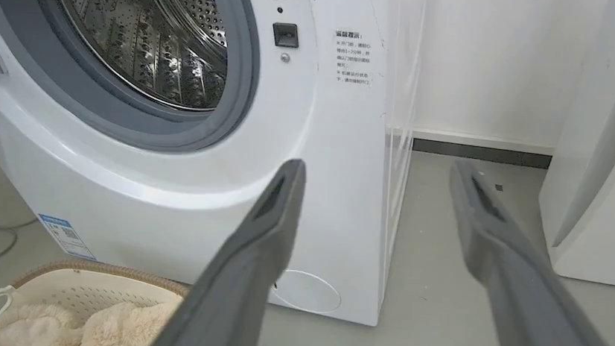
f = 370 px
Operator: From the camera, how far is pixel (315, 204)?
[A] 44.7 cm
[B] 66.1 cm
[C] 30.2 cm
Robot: [A] 44.7 cm
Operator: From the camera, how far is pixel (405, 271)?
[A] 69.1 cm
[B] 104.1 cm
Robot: [A] 69.1 cm
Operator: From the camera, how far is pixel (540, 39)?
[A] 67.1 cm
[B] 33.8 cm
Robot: [A] 67.1 cm
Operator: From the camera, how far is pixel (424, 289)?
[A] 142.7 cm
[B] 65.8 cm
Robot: [B] 65.8 cm
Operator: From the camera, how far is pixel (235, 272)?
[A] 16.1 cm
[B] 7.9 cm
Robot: [B] 7.9 cm
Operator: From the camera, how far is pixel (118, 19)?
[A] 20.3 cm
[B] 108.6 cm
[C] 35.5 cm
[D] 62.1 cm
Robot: [D] 62.1 cm
